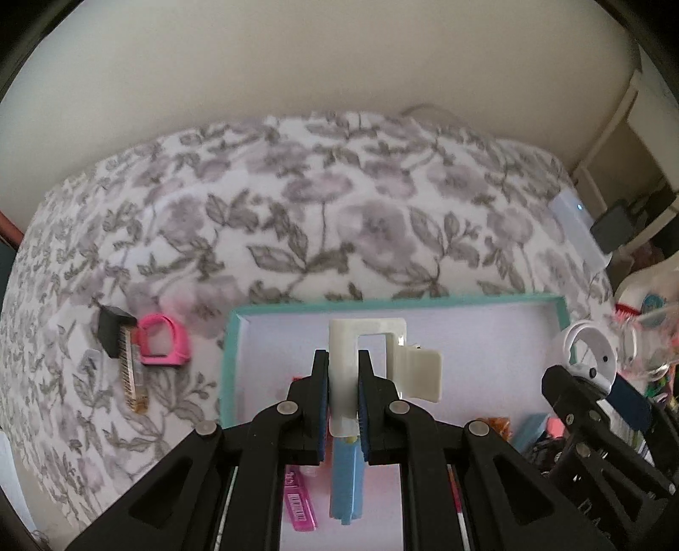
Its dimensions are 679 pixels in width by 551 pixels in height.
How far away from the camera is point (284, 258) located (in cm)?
22.4

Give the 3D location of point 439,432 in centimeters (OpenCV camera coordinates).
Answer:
(3.1, 4.3, 6.7)

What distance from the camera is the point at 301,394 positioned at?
8.6 cm

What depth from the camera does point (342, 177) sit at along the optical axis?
25.5 centimetres

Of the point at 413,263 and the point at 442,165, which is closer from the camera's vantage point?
the point at 413,263

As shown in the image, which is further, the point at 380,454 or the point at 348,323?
the point at 348,323

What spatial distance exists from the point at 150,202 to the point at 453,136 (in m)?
0.413

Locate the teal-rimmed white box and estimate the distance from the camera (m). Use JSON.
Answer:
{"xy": [445, 301], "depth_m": 0.180}

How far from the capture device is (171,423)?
0.173 metres

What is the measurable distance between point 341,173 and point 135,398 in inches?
11.75

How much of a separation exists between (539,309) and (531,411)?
97mm

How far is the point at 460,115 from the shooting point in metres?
0.303

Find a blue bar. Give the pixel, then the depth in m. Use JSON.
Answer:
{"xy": [346, 483], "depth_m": 0.126}

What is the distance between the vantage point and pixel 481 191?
250mm

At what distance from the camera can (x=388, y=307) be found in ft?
0.607

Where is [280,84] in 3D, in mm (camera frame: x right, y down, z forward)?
(-83, -297, 280)

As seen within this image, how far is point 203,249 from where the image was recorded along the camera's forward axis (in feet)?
0.755

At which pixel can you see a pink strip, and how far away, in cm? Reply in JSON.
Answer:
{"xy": [298, 500], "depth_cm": 14.3}

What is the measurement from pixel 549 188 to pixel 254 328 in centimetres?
41.6

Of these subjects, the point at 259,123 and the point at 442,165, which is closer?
the point at 442,165
